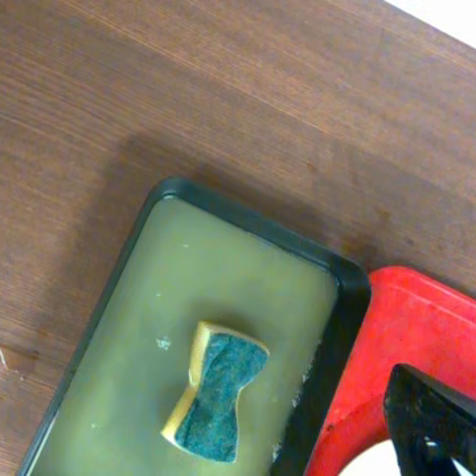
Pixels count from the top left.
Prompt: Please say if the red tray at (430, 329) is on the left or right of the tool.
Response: Right.

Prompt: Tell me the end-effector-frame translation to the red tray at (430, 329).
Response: 22.5 cm to the right, 16.7 cm down, 23.4 cm forward.

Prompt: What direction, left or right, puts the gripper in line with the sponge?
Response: Right.

